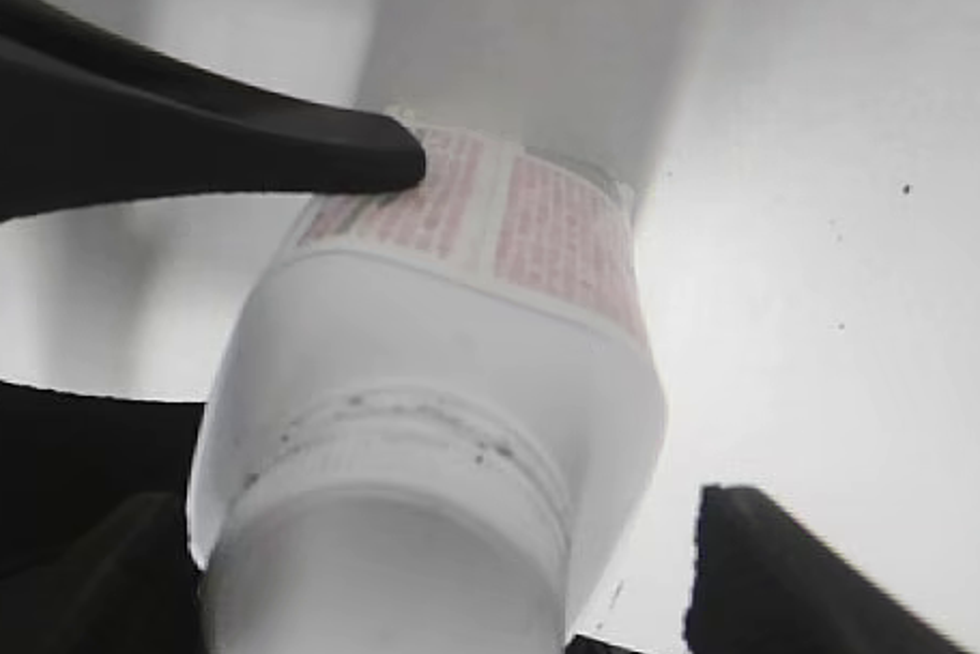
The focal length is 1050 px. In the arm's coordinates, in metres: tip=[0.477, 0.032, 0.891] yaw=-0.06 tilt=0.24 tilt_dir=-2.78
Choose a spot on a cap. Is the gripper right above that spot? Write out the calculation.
Cap: at (387, 648)
Going straight down, the gripper lands at: (444, 569)
Gap right in the image ≈ -0.004 m
Gap up in the image ≈ 0.000 m
Image right, in the arm's axes = (cos(yaw), sin(yaw)) = (cos(-0.06), sin(-0.06)) = (0.998, -0.060)
Image up, in the arm's axes = (-sin(yaw), cos(yaw)) = (0.060, 0.998)
Move = gap right * image right + gap up * image up = -0.004 * (0.998, -0.060) + 0.000 * (0.060, 0.998) = (-0.004, 0.000) m
Target = tip + move = (0.477, 0.032) + (-0.004, 0.000) = (0.473, 0.032) m
Length of the move = sqrt((-0.004)^2 + 0.000^2) = 0.004 m
Lined up (within 0.02 m)? 0.004 < 0.02, so yes
